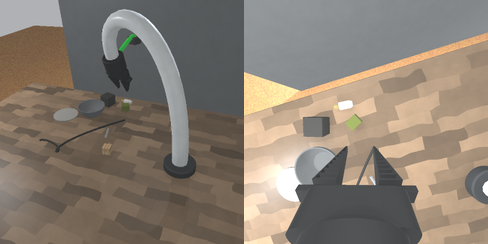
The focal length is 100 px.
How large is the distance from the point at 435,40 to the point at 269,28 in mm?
1095

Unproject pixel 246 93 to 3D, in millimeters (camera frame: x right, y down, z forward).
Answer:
(-1263, -307, 1086)

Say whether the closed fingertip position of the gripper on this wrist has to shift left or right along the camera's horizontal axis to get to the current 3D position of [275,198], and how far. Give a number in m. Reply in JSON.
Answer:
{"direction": "left", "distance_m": 0.242}

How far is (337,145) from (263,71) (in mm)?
752

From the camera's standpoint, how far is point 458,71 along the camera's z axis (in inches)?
9.60

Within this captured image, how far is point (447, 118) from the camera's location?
0.254 m

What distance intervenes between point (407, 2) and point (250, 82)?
1.534m

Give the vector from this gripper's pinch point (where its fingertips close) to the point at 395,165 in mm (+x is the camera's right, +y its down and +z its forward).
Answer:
(85, 74, 113)

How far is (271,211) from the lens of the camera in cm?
28.8

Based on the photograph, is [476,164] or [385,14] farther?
[385,14]

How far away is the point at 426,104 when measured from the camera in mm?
252

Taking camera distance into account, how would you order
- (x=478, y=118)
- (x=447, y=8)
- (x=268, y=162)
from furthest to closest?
(x=447, y=8), (x=268, y=162), (x=478, y=118)

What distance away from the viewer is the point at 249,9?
0.323 metres

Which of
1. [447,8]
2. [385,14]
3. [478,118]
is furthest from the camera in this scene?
[447,8]

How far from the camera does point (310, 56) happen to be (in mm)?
610

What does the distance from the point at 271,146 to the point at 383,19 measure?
2.292 feet

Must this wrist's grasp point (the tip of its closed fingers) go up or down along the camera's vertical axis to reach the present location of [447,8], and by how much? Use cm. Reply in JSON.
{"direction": "up", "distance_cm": 64.9}

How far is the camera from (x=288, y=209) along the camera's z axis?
28.6 cm

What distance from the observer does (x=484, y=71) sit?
0.242 meters

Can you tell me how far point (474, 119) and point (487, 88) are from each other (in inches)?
3.06

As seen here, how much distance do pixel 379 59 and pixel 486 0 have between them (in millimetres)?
658

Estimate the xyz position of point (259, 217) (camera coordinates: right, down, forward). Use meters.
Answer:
(-0.302, 0.272, 0.291)

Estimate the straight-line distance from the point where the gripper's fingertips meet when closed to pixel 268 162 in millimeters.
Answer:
291

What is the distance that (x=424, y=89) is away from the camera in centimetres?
24.9

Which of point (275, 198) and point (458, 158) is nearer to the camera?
point (458, 158)

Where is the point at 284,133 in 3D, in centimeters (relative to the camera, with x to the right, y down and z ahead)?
(-21.3, 3.0, 26.9)
